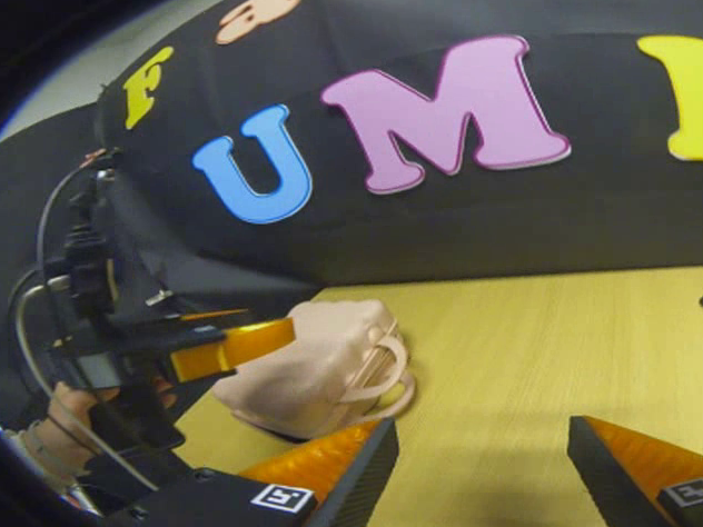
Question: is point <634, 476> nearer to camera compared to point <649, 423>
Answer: Yes.

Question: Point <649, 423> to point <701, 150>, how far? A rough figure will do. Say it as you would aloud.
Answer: Forty-seven centimetres.

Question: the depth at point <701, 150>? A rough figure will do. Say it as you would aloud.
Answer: Twenty-six centimetres.

